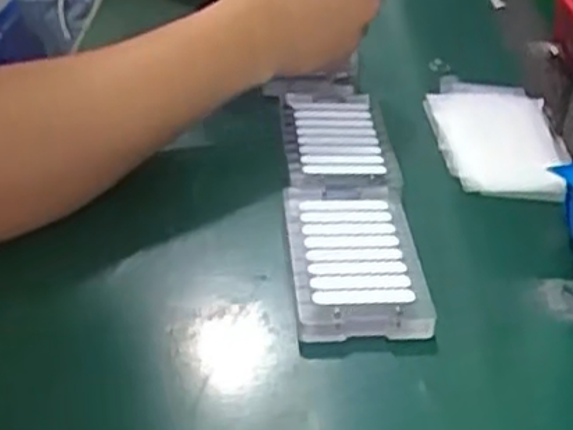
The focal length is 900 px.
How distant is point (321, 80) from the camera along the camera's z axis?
0.636 metres

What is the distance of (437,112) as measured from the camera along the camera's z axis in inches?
25.10

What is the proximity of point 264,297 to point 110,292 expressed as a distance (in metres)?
0.078

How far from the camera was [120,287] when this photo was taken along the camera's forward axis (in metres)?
0.465

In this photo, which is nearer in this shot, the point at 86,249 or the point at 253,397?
the point at 253,397

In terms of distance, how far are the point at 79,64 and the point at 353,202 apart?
0.165 metres

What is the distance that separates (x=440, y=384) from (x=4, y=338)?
21.0 centimetres

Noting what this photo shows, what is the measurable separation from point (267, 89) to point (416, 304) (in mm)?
221

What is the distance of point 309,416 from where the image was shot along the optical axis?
40.1 centimetres

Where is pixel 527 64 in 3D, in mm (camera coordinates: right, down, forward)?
(200, -124, 742)

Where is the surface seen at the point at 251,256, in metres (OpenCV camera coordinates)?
(-0.019, 0.022, 0.483)

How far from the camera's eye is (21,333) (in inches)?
17.56

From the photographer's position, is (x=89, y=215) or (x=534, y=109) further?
(x=534, y=109)

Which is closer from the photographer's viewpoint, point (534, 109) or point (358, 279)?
point (358, 279)

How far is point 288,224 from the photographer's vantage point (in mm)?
497

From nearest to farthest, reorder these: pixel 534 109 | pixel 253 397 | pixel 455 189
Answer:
1. pixel 253 397
2. pixel 455 189
3. pixel 534 109

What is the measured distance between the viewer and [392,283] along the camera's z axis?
1.505ft

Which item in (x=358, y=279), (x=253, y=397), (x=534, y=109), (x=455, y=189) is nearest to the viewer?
(x=253, y=397)

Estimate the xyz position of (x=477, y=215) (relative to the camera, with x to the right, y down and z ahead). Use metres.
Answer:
(0.116, 0.000, 0.540)

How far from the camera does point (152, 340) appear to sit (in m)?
0.441

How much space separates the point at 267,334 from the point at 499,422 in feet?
0.387

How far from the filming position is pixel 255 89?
60.1 cm

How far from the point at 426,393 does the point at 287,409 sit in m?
0.065
